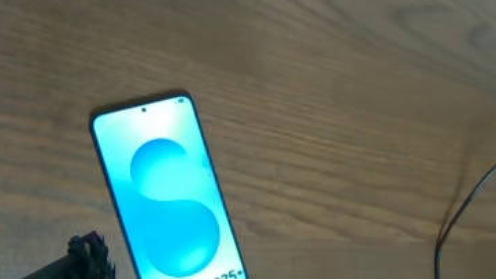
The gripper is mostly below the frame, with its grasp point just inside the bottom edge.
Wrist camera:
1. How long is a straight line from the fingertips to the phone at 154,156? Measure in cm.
25.1 centimeters.
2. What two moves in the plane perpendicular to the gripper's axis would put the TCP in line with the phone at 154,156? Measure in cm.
11.5 centimeters left; 9.1 centimeters down.
